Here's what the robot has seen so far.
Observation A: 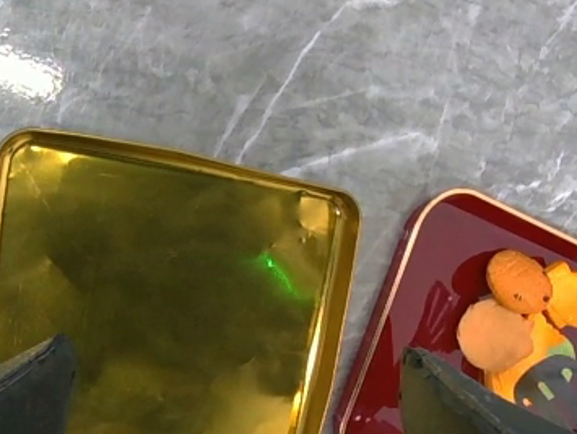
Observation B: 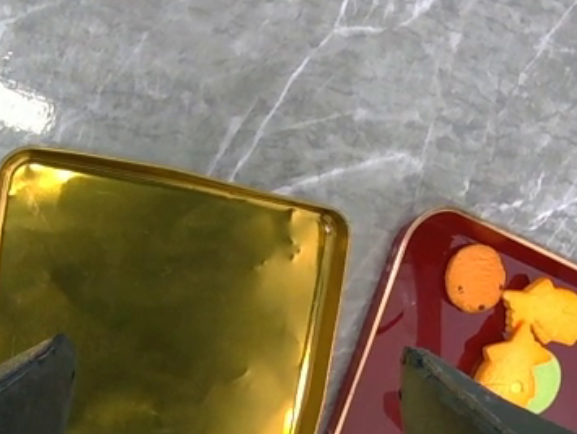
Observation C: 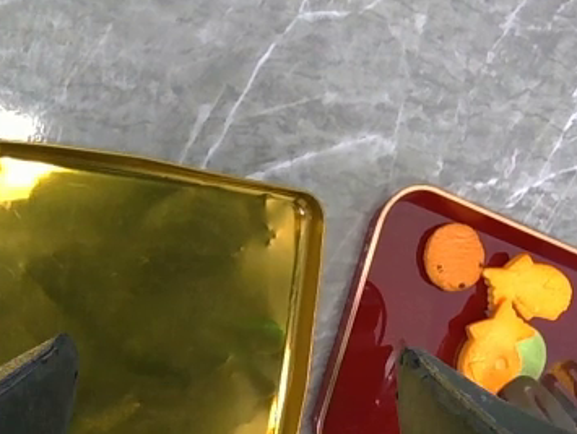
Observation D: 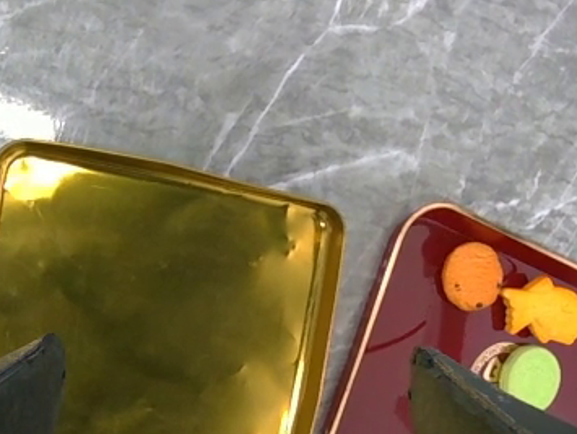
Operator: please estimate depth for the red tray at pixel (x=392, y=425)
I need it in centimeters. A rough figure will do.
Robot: 36
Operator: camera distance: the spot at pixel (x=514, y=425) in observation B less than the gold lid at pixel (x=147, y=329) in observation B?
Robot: yep
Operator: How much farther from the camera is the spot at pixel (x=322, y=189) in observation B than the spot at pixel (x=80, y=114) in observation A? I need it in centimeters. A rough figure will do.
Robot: 6
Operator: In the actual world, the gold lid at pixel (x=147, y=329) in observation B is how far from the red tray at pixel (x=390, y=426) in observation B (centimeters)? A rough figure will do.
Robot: 16
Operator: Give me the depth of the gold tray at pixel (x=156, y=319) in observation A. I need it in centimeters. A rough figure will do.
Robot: 30
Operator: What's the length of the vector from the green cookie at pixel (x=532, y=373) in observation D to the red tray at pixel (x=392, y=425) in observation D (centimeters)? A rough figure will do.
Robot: 10
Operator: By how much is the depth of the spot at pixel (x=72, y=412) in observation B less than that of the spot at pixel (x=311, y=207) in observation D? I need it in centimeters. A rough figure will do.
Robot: 5
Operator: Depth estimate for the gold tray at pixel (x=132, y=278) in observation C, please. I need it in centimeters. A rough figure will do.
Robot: 31
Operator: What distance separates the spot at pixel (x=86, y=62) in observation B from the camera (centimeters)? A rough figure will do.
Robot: 29
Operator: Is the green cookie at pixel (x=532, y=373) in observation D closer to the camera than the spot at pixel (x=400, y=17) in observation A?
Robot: nope
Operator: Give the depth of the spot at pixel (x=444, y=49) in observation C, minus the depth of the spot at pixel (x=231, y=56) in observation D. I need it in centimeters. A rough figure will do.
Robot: 6
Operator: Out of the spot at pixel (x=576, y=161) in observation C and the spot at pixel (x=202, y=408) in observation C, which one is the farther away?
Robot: spot at pixel (x=576, y=161) in observation C
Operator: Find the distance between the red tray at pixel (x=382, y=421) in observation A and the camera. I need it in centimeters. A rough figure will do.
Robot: 36
